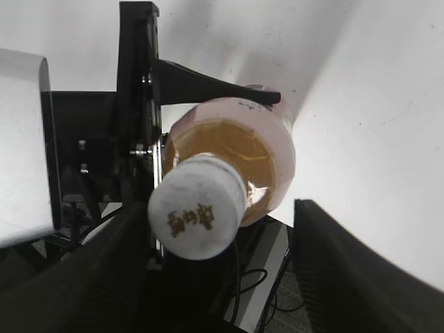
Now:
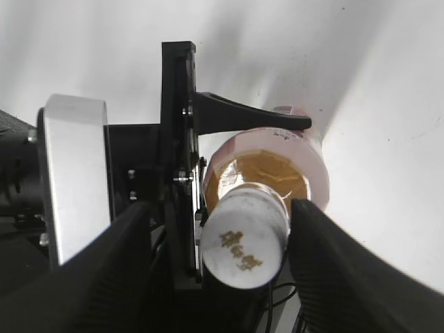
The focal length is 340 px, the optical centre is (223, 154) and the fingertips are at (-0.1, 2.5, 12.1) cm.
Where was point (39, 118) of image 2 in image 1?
out of view
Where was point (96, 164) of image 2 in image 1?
[32, 126]
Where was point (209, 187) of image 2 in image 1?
[166, 158]
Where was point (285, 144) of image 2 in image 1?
[250, 114]
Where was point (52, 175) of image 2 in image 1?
out of view
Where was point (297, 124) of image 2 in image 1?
[265, 98]
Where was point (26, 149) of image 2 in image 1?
out of view
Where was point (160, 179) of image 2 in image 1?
[114, 150]
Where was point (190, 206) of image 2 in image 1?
[151, 183]
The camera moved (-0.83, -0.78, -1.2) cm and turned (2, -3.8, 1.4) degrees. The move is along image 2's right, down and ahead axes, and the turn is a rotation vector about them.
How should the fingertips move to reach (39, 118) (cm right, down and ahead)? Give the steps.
Match in image 1: out of view, so can't triangulate
Estimated depth: about 13.2 cm
Right of the camera = (x - centre x) * depth / focal length = (39 - 223) * 13.2 / 340 = -7.1 cm
Down from the camera = (y - centre y) * depth / focal length = (118 - 154) * 13.2 / 340 = -1.4 cm
From the fingertips = (right, down, depth) - fingertips = (-7.1, -1.4, 13.2) - (-0.1, 2.5, 12.1) = (-7.0, -3.9, 1.1) cm
Between the fingers? no
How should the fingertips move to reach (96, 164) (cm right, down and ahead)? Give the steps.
Match in image 1: (32, 126)
Lens distortion: small
Without the rotation = (32, 126) rotated by (-2, 3.8, -1.4) degrees = (61, 143)
Shift in x = 61 - 96 = -35 px
Pixels from centre = 61 - 223 = -162 px
Depth = (focal length * move right - pixels from centre * move ahead) / shift = (340 * (-0.83) - (-162) * (-1.2)) / (-35) = (-282.2 - 194.4) / (-35) = -476.6 / (-35) = 13.6 cm
Right of the camera = (x - centre x) * depth / focal length = (96 - 223) * 13.6 / 340 = -5.1 cm
Down from the camera = (y - centre y) * depth / focal length = (164 - 154) * 13.6 / 340 = 0.4 cm
From the fingertips = (right, down, depth) - fingertips = (-5.1, 0.4, 13.6) - (-0.1, 2.5, 12.1) = (-5.0, -2.1, 1.5) cm
Between the fingers? no
